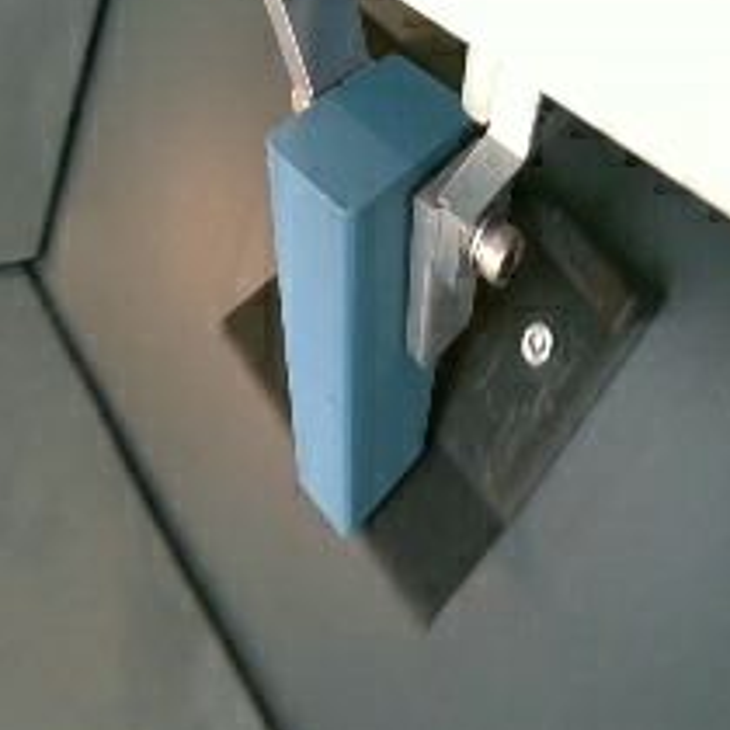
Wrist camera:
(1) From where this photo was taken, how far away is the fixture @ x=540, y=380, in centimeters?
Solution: Somewhere near 18.2 cm.
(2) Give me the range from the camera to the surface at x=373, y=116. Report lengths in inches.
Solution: Looks like 4.8 in.
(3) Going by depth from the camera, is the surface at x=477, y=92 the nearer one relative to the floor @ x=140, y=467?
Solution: yes
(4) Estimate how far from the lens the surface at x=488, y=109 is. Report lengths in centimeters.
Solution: It's roughly 11.5 cm from the lens.
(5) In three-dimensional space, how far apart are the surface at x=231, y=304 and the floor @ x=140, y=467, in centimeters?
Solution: My estimate is 10.8 cm.
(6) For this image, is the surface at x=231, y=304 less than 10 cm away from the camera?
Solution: no
